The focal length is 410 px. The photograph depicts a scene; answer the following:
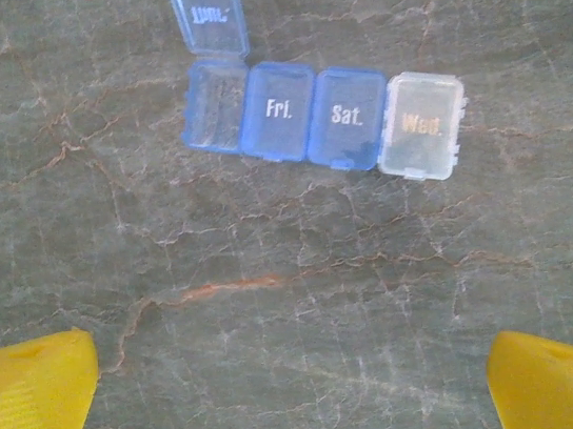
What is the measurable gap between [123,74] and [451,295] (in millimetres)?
192

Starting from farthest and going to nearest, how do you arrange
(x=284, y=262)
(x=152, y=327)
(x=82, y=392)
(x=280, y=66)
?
(x=152, y=327), (x=284, y=262), (x=280, y=66), (x=82, y=392)

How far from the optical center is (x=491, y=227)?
0.18m

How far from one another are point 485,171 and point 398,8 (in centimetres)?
8.0

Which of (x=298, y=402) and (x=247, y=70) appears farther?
(x=298, y=402)

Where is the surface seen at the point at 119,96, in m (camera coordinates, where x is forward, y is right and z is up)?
(0.210, -0.086, 0.061)

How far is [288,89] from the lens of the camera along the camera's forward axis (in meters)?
0.17

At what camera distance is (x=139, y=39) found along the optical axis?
0.20 metres

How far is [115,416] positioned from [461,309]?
0.628 feet

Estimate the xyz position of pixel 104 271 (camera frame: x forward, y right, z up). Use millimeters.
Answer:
(223, -98, -31)

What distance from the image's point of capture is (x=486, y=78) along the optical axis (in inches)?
6.70

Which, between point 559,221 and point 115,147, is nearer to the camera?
point 559,221

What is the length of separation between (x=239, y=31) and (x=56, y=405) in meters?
0.14

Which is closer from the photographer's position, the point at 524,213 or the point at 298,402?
the point at 524,213

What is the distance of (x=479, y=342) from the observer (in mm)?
182

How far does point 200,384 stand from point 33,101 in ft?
0.58

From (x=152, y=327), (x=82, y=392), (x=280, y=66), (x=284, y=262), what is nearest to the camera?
(x=82, y=392)

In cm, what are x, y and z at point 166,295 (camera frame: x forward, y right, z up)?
(21.5, -6.2, -4.2)

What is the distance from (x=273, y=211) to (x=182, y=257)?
54mm

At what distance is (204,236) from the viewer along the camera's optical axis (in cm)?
20.7

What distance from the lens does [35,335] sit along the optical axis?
0.780 ft

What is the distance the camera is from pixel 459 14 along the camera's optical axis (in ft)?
0.56

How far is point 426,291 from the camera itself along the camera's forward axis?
0.608 ft
